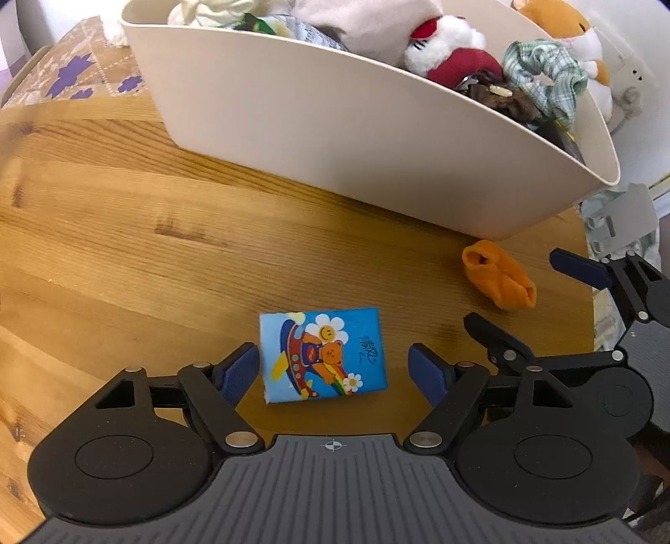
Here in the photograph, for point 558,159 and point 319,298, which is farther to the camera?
point 319,298

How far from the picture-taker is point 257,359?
0.135 m

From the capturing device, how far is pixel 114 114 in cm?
18.3

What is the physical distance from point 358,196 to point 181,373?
148mm

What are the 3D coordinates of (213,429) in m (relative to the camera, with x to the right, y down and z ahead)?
(-0.030, 0.036, 0.064)

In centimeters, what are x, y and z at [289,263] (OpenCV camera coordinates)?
(-2.9, -0.9, 18.3)

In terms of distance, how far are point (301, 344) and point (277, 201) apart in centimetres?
9.5

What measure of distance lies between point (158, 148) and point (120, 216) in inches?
2.37

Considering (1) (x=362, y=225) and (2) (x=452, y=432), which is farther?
(1) (x=362, y=225)

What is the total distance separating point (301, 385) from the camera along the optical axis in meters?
0.141

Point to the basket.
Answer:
(335, 126)

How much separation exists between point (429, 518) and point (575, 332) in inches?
11.05

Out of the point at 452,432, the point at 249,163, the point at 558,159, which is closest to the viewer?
the point at 452,432

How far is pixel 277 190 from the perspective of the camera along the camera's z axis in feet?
0.636

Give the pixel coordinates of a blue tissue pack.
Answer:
(323, 356)

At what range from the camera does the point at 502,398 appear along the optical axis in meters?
0.086

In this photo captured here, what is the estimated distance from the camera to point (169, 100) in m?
0.128

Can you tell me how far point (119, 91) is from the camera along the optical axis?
0.621ft

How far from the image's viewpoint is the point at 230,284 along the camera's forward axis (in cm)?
16.9
